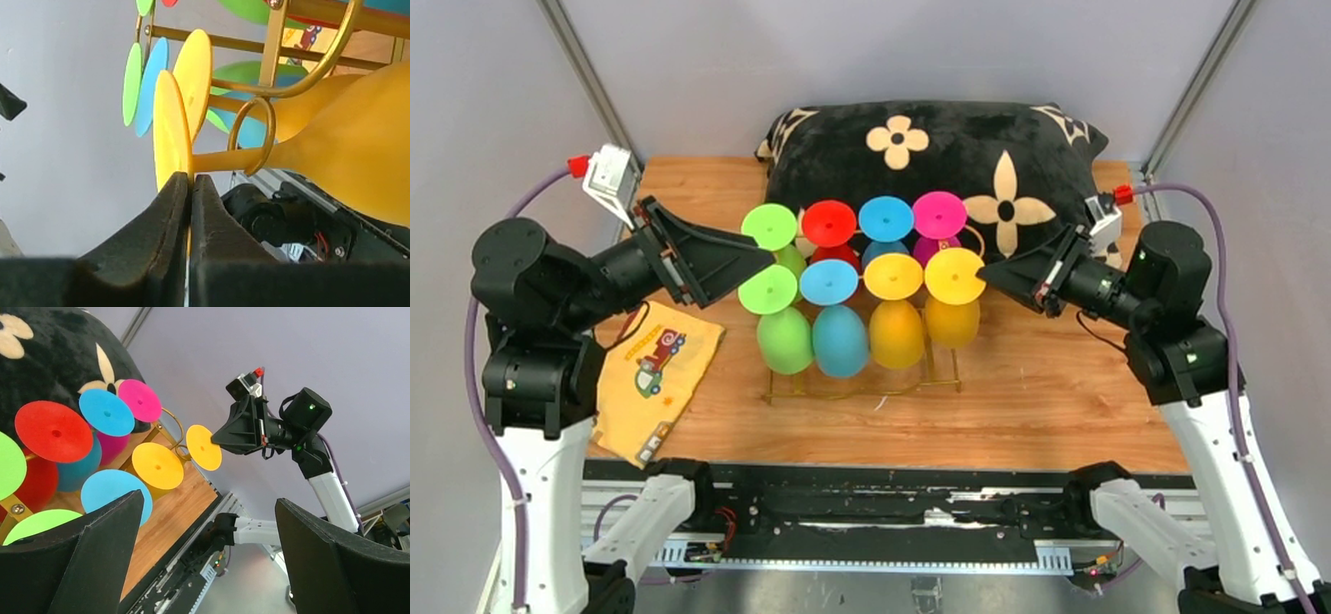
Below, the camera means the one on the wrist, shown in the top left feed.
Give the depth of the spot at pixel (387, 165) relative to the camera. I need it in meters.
0.184 m
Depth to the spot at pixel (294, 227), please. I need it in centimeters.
64.7 cm
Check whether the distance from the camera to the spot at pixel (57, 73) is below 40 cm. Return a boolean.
false
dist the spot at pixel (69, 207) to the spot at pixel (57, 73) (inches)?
10.6 in
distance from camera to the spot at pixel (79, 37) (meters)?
0.795 m
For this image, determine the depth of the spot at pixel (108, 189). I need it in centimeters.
90.6 cm
